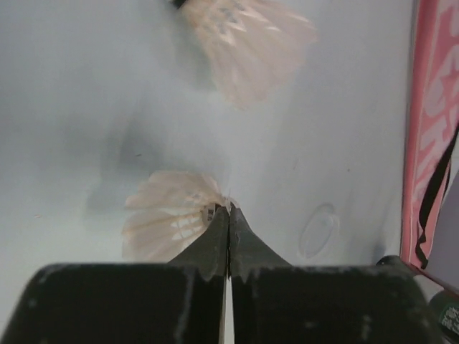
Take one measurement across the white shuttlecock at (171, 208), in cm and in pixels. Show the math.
Actual size ≈ 7.6 cm
Edge pixels: (122, 252), (208, 176)
Size in the image = sqrt((208 - 122)^2 + (252 - 176)^2) = 115 px
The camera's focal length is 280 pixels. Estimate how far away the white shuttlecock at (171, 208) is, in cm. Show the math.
Depth = focal length * actual size / size in the image = 280 * 7.6 / 115 = 18.5 cm
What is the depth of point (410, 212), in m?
0.496
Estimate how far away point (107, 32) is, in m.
0.137
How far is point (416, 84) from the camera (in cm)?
35.4
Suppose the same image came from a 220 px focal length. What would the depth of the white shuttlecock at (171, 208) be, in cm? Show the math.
Depth = focal length * actual size / size in the image = 220 * 7.6 / 115 = 14.5 cm
